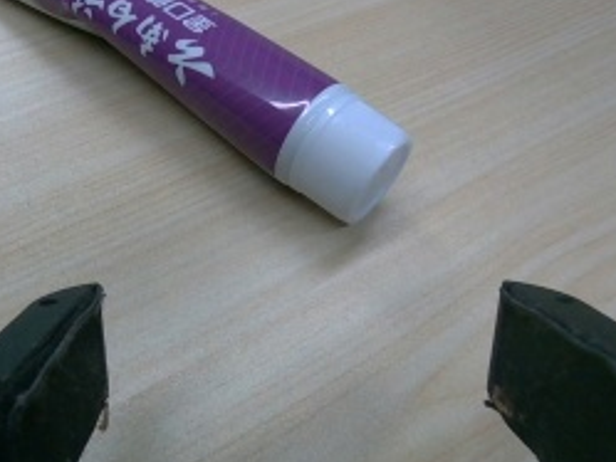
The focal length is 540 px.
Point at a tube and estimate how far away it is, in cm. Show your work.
Position in the image: (285, 112)
Edges: (175, 95), (228, 17)
Size in the image = √((228 − 175)² + (95 − 17)²) = 94 px
Real size ≈ 2.5 cm
Distance = focal length × real size ÷ size in the image = 540 × 2.5 ÷ 94 = 14.4 cm
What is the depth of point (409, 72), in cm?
18.1
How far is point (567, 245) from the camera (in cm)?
15.0
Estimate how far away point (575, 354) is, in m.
0.074
